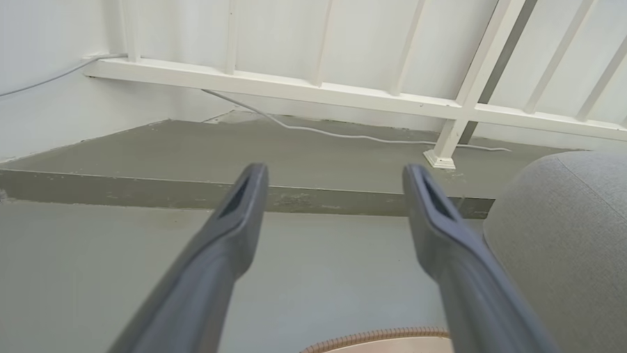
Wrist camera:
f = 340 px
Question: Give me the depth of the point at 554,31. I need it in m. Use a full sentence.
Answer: Measured from the camera, the point at 554,31 is 0.909 meters away.

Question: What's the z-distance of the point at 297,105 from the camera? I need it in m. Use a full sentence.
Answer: From where the picture was taken, the point at 297,105 is about 0.986 meters away.

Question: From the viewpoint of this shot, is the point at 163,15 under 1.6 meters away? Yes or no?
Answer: yes

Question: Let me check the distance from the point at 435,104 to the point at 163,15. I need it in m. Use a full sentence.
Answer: The real-world distance between the point at 435,104 and the point at 163,15 is approximately 0.651 meters.

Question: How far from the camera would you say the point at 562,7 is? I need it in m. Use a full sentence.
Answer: The distance between the lens and the point at 562,7 is 0.866 meters.

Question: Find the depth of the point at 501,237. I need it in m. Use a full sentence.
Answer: Along the camera's viewing axis, the point at 501,237 is 0.624 meters out.

